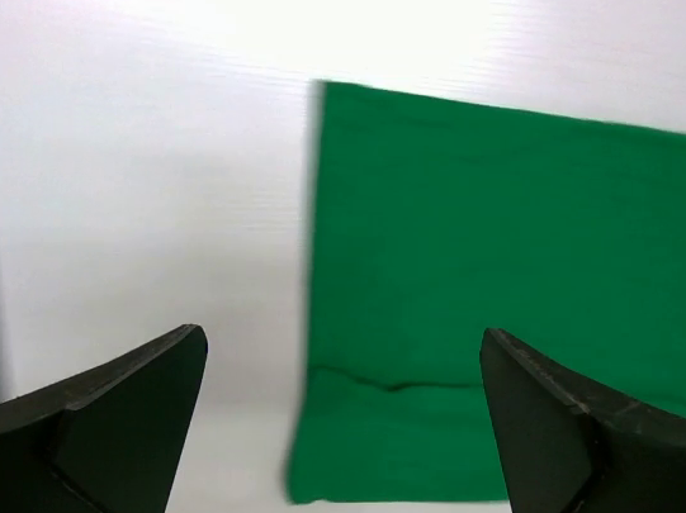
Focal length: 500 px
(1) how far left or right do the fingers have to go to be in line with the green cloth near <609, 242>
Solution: 19.8 centimeters to the right
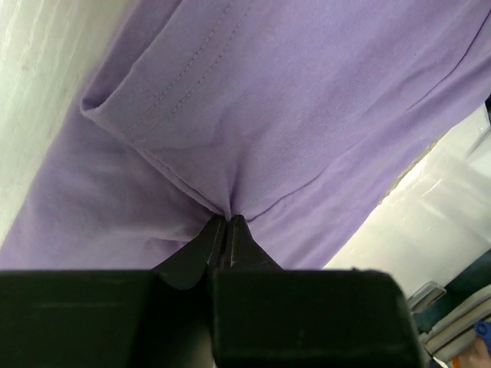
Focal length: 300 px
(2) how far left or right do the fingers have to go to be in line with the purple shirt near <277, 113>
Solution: 2.2 centimeters to the right
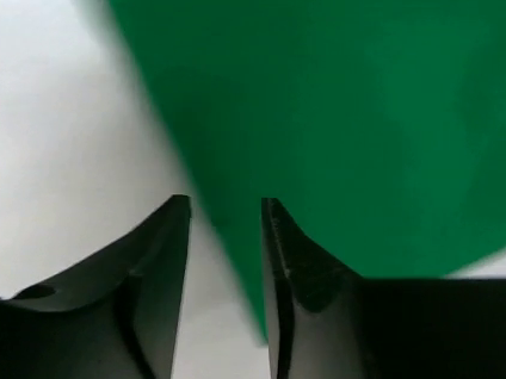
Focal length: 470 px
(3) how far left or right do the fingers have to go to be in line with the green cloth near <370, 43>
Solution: 6.4 centimeters to the right
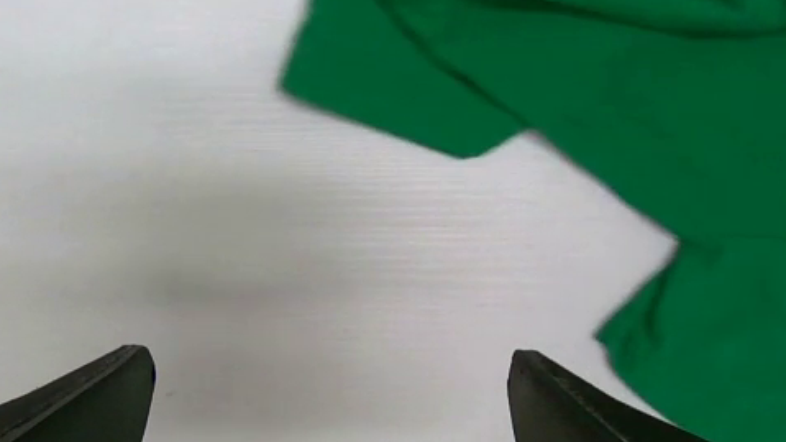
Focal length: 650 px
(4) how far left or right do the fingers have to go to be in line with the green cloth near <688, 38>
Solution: 15.0 centimeters to the right
